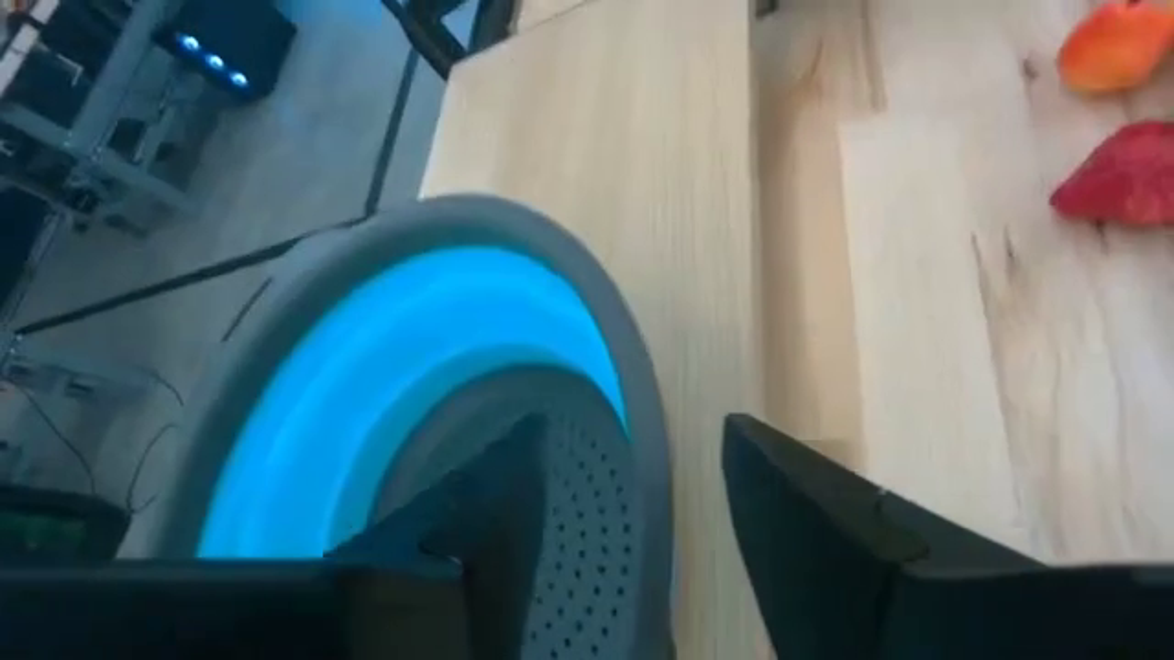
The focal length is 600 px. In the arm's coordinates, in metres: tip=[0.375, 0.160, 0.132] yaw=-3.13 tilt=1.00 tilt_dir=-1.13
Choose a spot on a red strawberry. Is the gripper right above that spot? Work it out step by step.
Red strawberry: pixel (1119, 191)
Spot straight below the gripper: (668, 453)
Gap right in the image ≈ 0.114 m
Gap up in the image ≈ 0.097 m
Image right, in the arm's axes = (cos(yaw), sin(yaw)) = (cos(-3.13), sin(-3.13)) = (-1.000, -0.012)
Image up, in the arm's axes = (-sin(yaw), cos(yaw)) = (0.012, -1.000)
Move = gap right * image right + gap up * image up = 0.114 * (-1.000, -0.012) + 0.097 * (0.012, -1.000) = (-0.113, -0.098) m
New position = tip + move = (0.375, 0.160) + (-0.113, -0.098) = (0.262, 0.062) m
Distance to move = sqrt((-0.113)^2 + (-0.098)^2) = 0.150 m
Lined up (within 0.02 m)? 0.150 >= 0.02, so no
